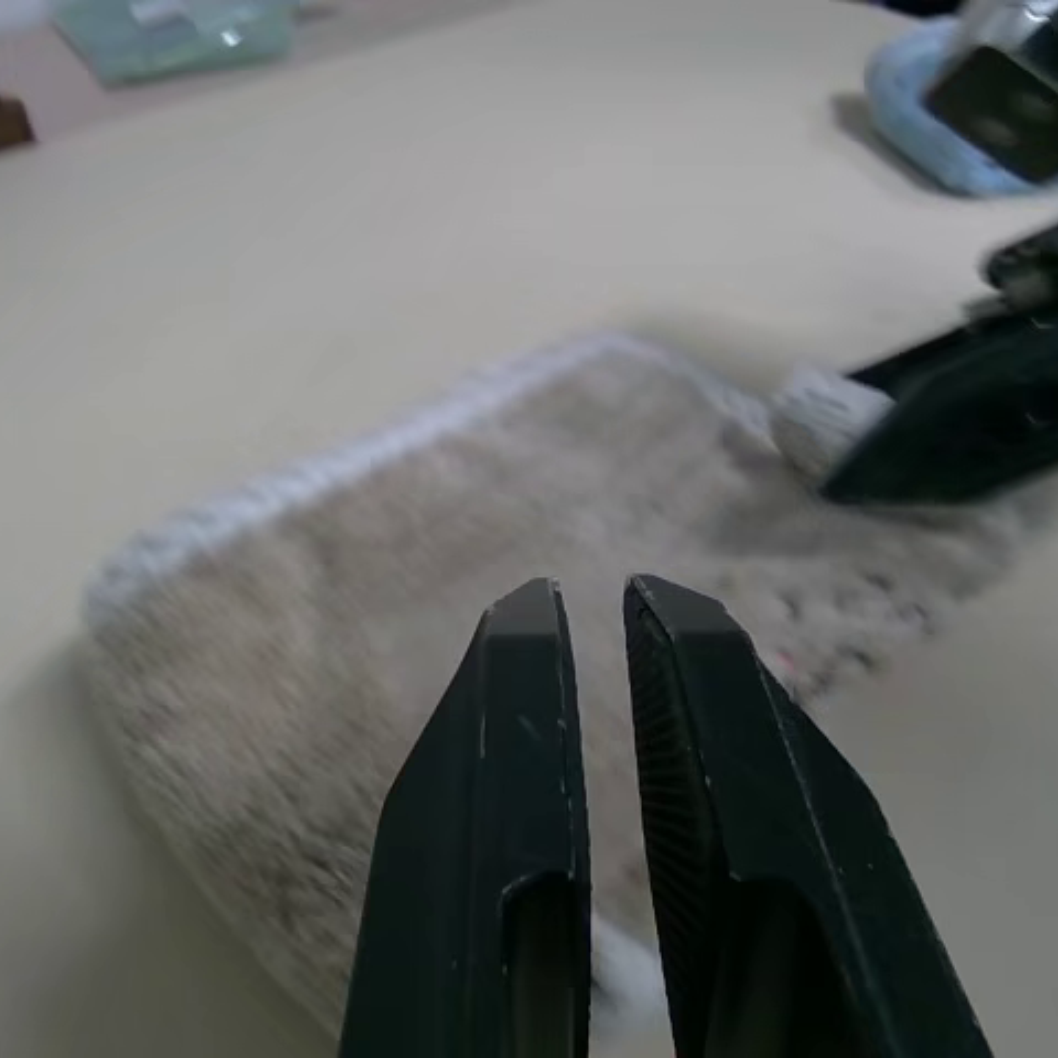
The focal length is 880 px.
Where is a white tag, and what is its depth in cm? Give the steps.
Pixel: (823, 413)
Opposite edges: (782, 451), (851, 382)
Size in the image = √((851 - 782)² + (451 - 382)²) = 98 px
Real size ≈ 2.3 cm
Distance from the camera = focal length · real size / size in the image = 880 · 2.3 / 98 = 20.7 cm
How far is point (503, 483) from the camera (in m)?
0.22
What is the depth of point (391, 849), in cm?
6.2
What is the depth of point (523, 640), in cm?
7.9
